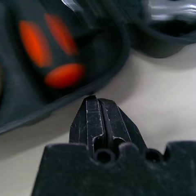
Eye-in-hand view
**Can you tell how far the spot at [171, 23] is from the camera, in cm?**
11.6 centimeters.

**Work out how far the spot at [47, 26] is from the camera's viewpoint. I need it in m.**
0.099 meters.

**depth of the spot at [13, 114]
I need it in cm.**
8.3 centimeters.

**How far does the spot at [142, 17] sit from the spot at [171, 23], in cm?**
2.2 centimeters.

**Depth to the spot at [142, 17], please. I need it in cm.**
11.0 centimeters.

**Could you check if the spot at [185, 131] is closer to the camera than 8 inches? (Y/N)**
Y.

